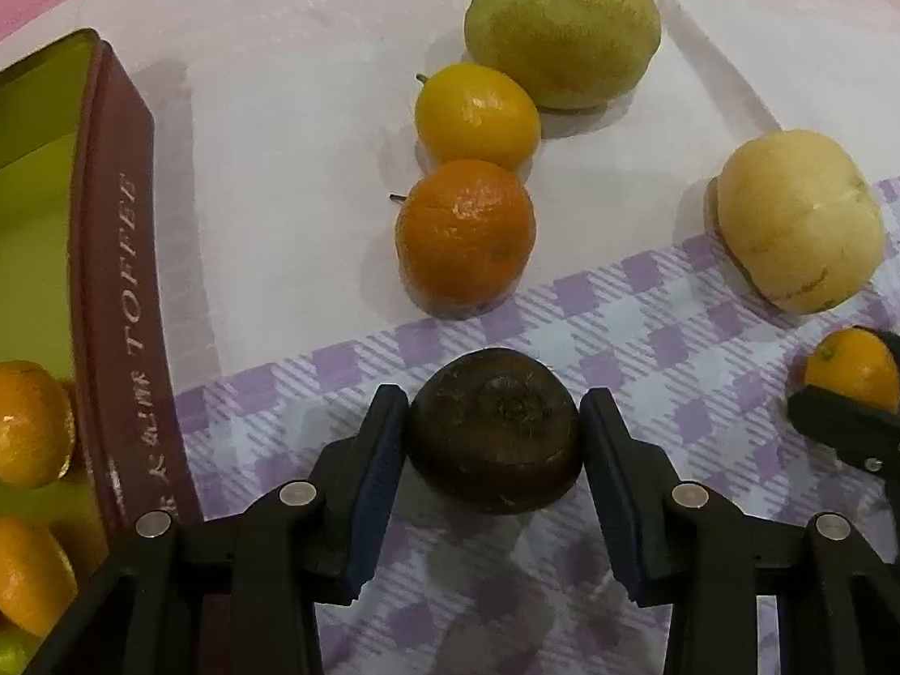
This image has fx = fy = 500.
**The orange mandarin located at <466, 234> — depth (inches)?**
5 in

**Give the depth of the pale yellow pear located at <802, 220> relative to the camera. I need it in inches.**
5 in

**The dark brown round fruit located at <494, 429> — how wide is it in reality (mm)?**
36 mm

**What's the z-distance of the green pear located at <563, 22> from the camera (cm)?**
13 cm

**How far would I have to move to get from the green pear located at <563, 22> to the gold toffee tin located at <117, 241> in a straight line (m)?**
0.15 m

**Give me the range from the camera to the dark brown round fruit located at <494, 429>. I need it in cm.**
9 cm

